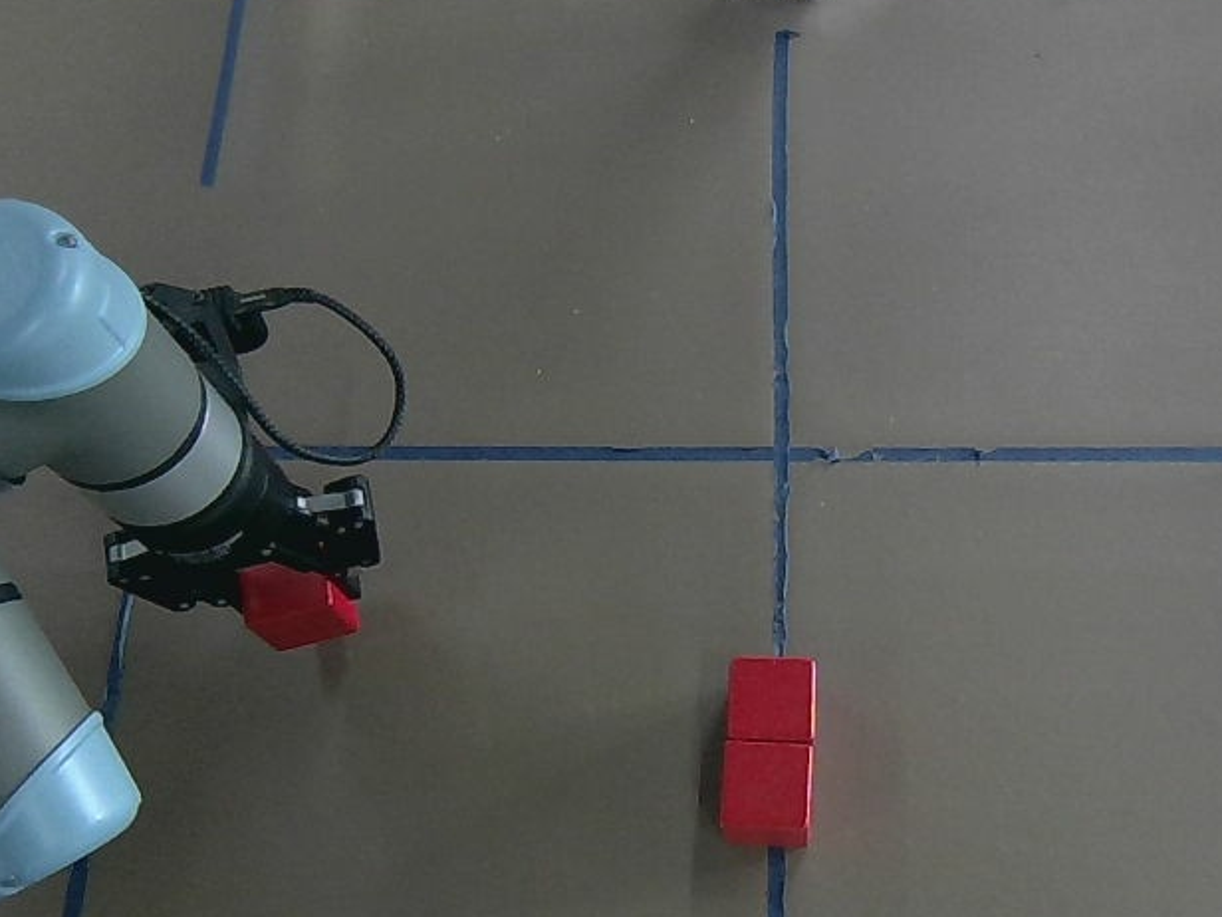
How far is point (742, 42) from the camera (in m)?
1.016
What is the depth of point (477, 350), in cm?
92.6
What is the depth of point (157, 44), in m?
1.016
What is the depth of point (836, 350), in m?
0.929
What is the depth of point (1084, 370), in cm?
92.5
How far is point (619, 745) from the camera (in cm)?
82.8
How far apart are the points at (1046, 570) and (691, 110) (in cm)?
42.4
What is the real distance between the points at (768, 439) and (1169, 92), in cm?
40.4
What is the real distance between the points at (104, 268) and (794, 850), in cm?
46.2
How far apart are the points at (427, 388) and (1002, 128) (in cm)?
44.4
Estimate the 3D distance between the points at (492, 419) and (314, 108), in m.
0.288
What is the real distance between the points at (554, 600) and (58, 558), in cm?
31.1
